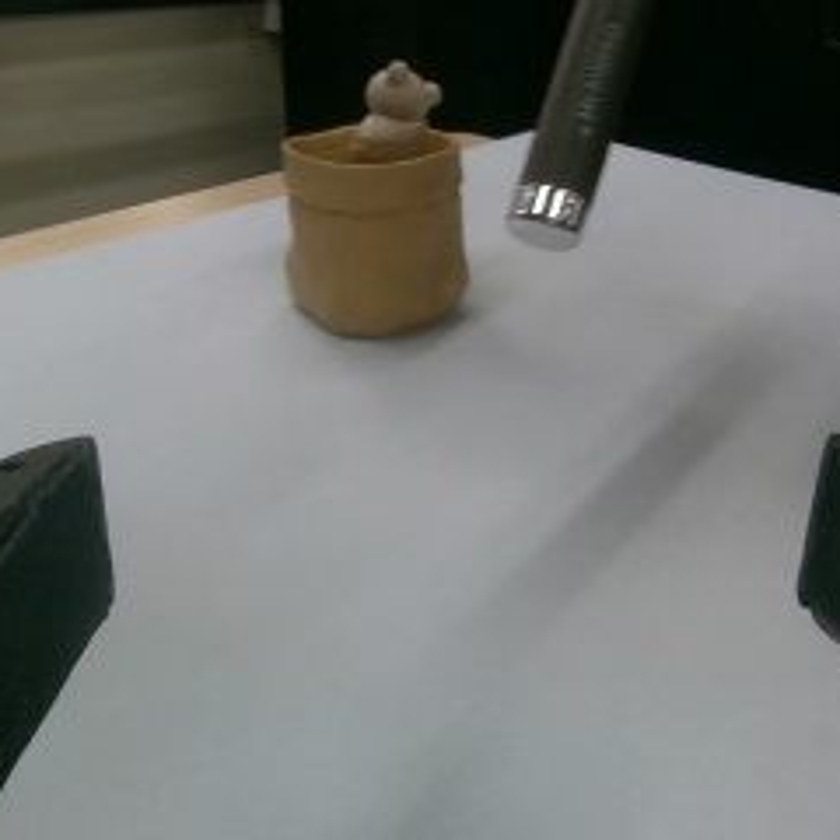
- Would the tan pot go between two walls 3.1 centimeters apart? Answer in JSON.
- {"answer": false}
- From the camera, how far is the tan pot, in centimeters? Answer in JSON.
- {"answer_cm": 31.6}
